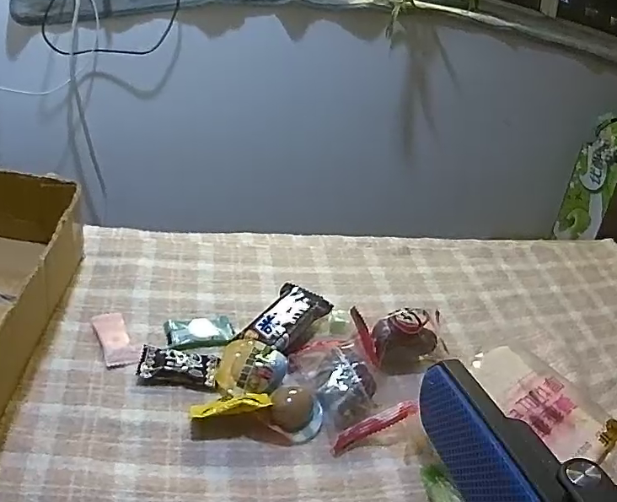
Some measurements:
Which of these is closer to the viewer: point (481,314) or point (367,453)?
point (367,453)
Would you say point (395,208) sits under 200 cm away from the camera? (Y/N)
Y.
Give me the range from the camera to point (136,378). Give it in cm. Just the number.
31.1
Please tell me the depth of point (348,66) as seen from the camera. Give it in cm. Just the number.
81.3
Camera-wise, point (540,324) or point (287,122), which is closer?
point (540,324)
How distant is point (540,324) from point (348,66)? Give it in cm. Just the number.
54.6
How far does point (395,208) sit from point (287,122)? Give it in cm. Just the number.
27.6
